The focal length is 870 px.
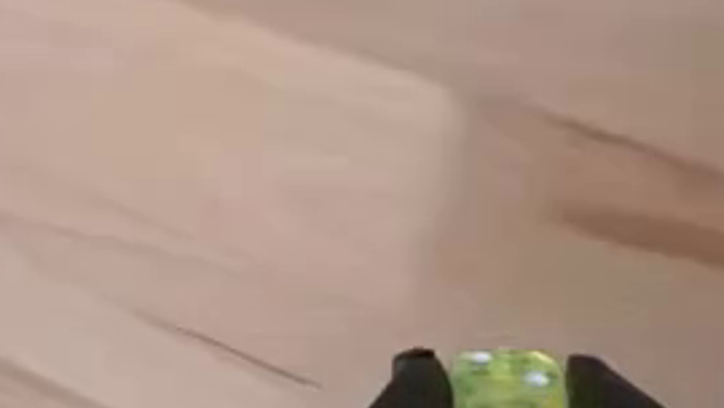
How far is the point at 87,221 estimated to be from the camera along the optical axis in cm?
20.0

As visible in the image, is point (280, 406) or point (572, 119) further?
point (280, 406)

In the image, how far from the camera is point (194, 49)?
0.182 metres

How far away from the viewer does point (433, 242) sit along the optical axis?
166 mm

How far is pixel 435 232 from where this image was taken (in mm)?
166

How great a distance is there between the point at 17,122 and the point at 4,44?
17mm

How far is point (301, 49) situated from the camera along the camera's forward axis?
172 millimetres

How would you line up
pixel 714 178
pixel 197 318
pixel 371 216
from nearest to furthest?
pixel 714 178 < pixel 371 216 < pixel 197 318

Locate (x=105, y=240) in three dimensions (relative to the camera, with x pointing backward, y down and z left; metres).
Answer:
(-0.199, 0.008, 0.056)

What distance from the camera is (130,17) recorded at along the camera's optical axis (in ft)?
0.616

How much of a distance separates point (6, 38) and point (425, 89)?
0.100 m

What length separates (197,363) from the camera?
0.193 m

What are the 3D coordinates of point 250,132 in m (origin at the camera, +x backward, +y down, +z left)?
(-0.180, -0.014, 0.022)

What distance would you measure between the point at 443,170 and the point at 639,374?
5.2 centimetres

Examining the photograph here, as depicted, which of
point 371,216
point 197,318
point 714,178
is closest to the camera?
point 714,178

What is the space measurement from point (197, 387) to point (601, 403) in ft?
0.407

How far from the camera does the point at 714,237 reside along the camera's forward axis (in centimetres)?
14.5

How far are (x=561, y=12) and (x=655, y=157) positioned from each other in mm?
30

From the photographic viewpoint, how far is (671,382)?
0.493 ft

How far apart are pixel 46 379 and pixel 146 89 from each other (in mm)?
76

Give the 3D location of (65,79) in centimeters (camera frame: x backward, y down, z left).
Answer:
(-19.7, -2.7, 6.4)

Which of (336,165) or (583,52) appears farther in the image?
(336,165)
